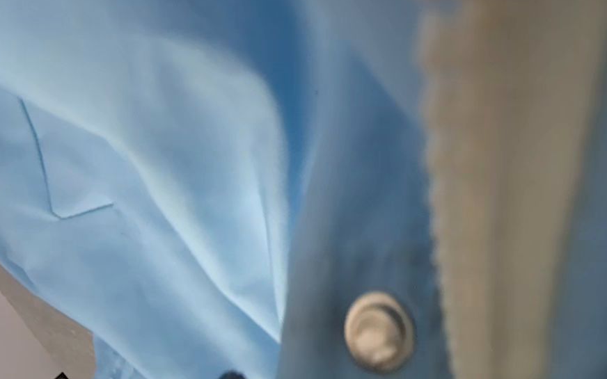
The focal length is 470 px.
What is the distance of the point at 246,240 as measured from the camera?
0.132m

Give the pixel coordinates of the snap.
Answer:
(377,332)

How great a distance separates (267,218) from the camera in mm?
119

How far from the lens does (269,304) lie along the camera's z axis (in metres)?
0.143

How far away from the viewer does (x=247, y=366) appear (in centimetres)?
17.2

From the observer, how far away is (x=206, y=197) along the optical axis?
12.3cm

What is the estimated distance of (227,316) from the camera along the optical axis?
16.4cm

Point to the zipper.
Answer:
(499, 161)

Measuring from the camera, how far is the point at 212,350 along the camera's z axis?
0.178 metres

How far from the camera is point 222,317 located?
167 mm
